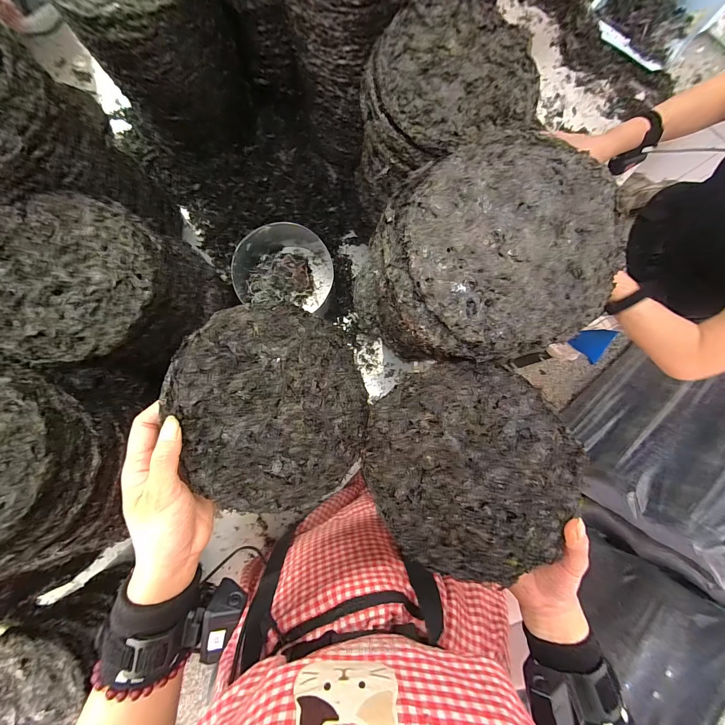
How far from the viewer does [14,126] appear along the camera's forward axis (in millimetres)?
332

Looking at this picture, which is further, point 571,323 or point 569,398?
point 569,398

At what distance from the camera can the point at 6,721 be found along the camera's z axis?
0.38m

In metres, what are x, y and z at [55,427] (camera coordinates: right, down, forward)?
(-0.309, 0.066, 0.314)

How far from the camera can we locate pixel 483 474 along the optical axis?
29.7 centimetres

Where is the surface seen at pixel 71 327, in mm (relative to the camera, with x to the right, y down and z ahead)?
(-316, -38, 339)

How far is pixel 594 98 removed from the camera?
74.8cm

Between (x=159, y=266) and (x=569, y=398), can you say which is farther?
(x=569, y=398)

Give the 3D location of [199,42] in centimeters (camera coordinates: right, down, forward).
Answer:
(-24.0, -47.1, 46.0)

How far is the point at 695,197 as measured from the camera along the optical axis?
0.59 metres

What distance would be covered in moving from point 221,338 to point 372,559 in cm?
31.0

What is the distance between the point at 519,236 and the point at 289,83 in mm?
642

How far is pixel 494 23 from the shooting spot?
1.259ft

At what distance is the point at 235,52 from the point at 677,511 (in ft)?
5.13

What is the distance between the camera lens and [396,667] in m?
0.22

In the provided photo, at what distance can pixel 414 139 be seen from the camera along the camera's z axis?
0.37 metres

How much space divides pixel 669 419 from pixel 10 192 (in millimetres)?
1703

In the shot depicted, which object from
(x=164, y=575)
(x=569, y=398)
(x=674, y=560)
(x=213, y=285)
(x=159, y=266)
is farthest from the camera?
(x=569, y=398)

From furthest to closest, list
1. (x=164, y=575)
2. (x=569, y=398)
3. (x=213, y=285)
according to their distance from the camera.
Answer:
(x=569, y=398)
(x=213, y=285)
(x=164, y=575)

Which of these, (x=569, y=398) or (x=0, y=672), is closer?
(x=0, y=672)

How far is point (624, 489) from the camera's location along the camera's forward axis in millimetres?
1045

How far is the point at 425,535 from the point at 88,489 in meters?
0.35

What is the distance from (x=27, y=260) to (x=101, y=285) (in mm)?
85
